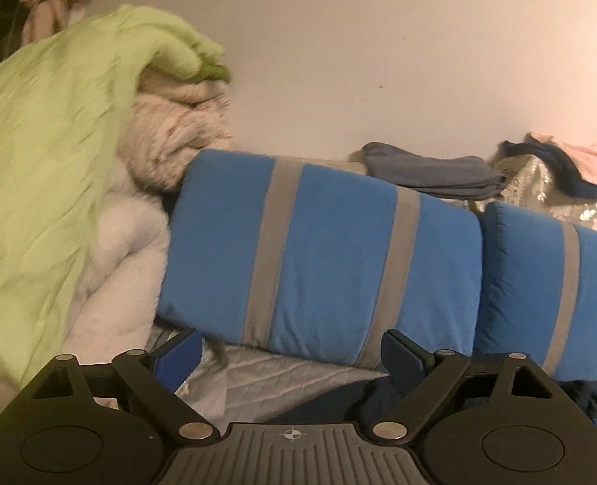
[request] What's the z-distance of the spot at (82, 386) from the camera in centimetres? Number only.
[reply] 6.2
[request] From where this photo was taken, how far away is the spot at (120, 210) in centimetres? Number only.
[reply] 38.8
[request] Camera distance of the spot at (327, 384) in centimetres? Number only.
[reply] 49.0
